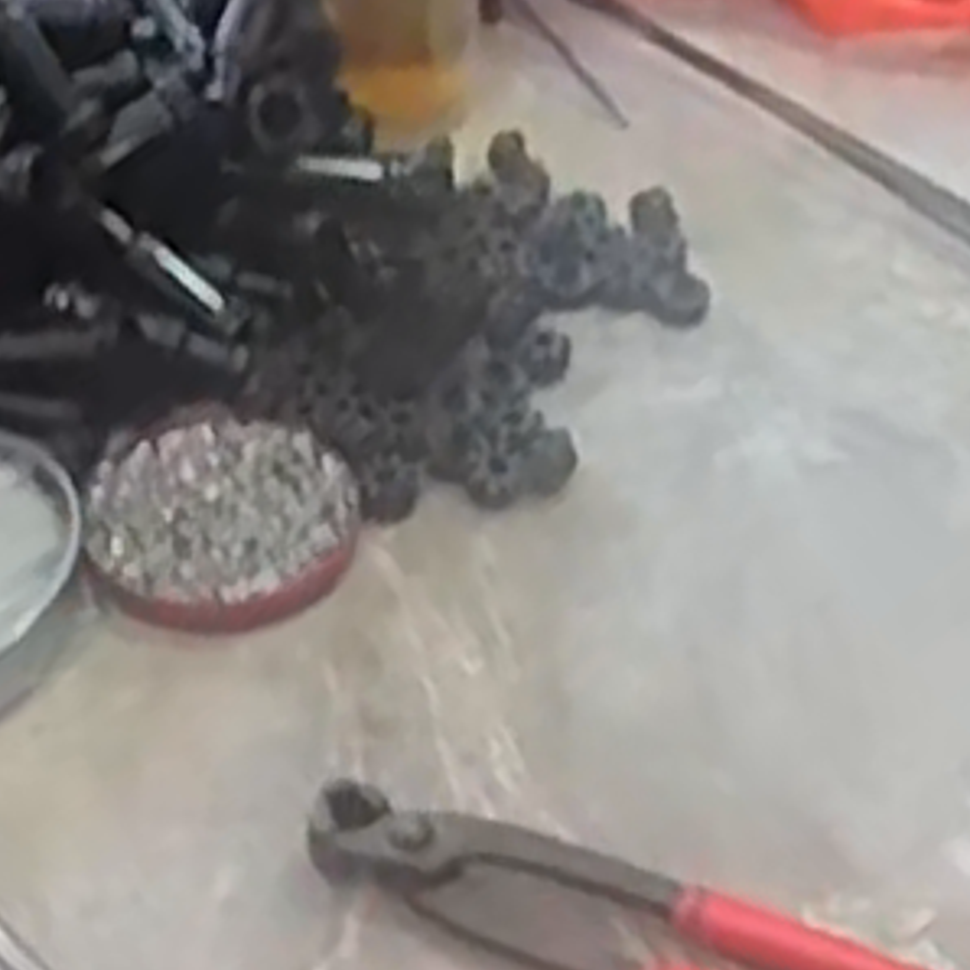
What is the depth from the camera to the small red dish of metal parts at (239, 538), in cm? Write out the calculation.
Edges: (83, 524), (361, 524)
True size across the line of sight ≈ 8.3 cm
Size in the image = 361 - 83 = 278 px
Focal length ≈ 2050 px
Depth = focal length × true size / size in the image = 2050 × 8.3 / 278 = 61.2 cm
